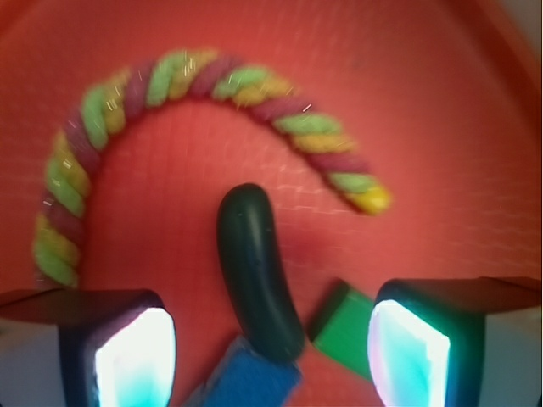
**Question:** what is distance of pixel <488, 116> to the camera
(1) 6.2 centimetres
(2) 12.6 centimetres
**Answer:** 2

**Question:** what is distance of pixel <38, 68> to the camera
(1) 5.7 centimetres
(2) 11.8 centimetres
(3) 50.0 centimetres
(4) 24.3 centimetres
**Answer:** 2

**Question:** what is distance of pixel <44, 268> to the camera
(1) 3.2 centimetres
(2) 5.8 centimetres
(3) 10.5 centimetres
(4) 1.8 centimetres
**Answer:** 3

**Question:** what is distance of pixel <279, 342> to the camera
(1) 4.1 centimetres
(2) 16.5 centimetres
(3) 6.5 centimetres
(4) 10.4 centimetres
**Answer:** 4

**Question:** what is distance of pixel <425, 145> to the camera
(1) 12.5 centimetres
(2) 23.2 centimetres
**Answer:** 1

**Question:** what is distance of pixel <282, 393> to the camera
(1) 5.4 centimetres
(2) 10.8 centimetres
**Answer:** 2

